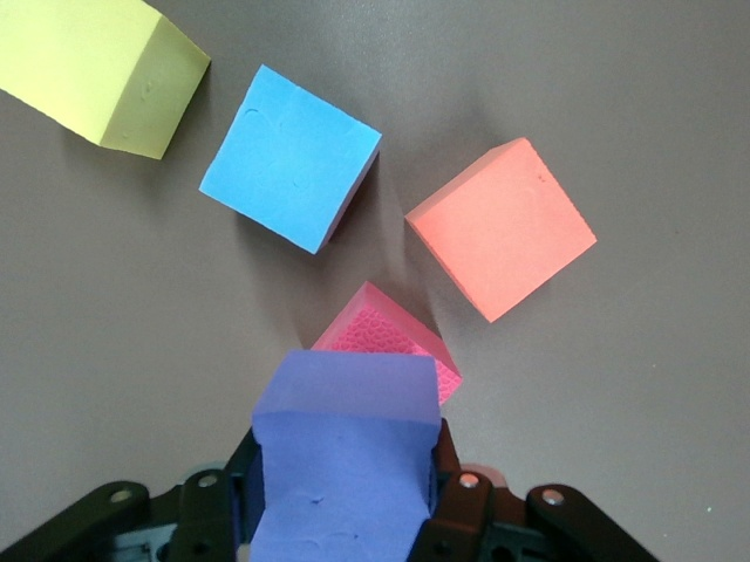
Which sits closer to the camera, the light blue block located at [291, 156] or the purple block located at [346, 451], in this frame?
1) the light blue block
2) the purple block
2
